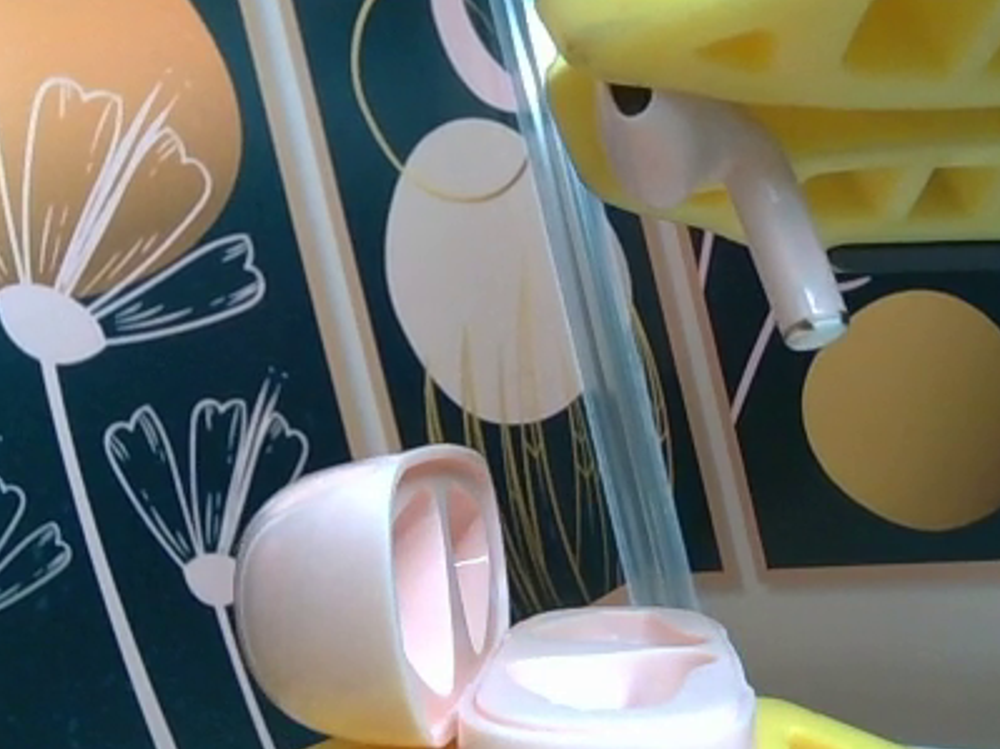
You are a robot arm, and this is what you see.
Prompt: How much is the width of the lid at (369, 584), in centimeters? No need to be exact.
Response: That'd be about 2 centimeters.

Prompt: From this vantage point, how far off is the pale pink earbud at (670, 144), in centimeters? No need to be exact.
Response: It's roughly 9 centimeters from the lens.

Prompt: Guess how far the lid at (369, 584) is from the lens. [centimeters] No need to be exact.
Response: It's 7 centimeters away.

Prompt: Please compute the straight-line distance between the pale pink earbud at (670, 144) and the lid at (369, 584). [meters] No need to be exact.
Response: My estimate is 0.05 meters.

